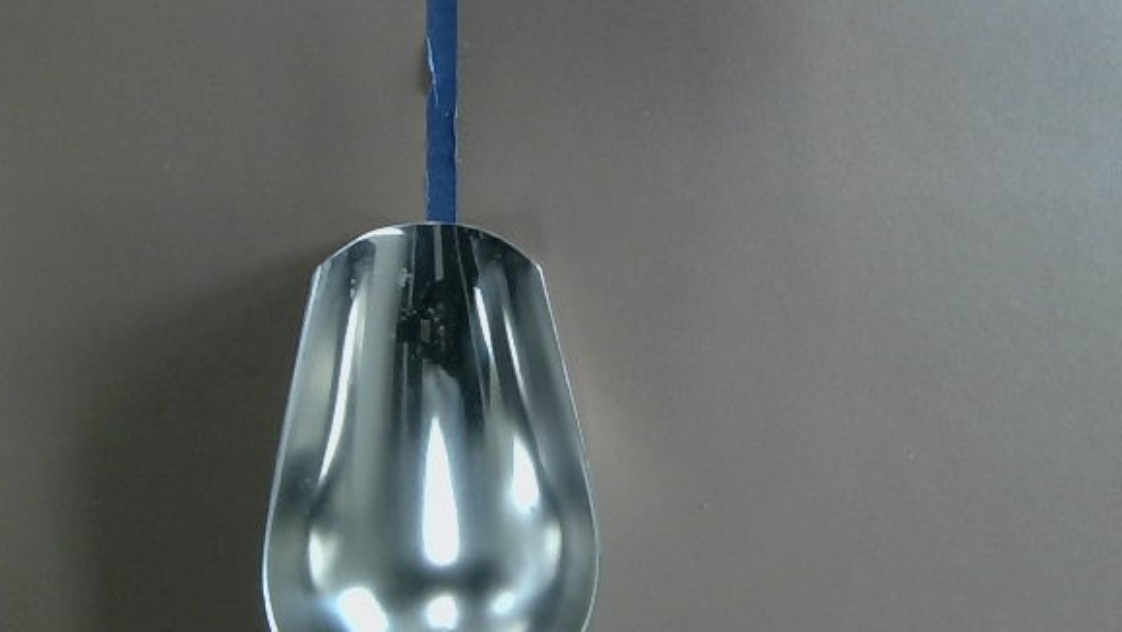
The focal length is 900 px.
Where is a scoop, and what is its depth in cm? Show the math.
Pixel: (431, 534)
Edges: (280, 450), (582, 450)
Size in pixels = 582 - 280 = 302 px
Physical size ≈ 9.2 cm
Depth = focal length × physical size / size in pixels = 900 × 9.2 / 302 = 27.4 cm
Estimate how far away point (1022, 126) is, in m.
0.305
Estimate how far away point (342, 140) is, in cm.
29.4
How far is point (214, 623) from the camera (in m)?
0.297
